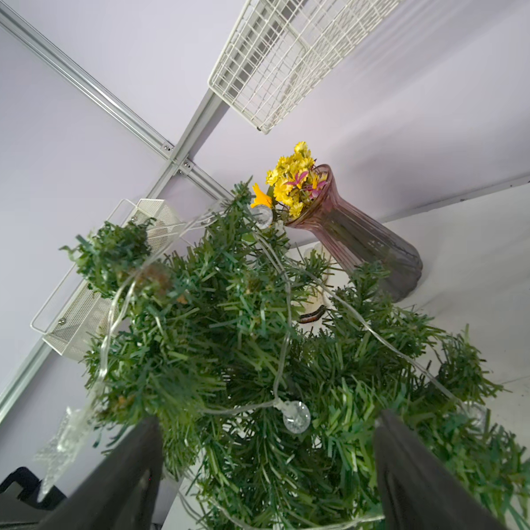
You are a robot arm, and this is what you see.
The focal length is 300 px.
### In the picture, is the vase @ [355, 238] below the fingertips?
No.

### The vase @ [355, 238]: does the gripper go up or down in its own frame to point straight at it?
Move the gripper down.

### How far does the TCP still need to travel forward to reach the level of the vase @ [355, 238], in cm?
Looks like 32.8 cm.

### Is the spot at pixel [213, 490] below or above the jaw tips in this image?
In the image, the spot at pixel [213, 490] is below the jaw tips.

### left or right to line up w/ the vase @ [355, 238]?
Right, no doubt.

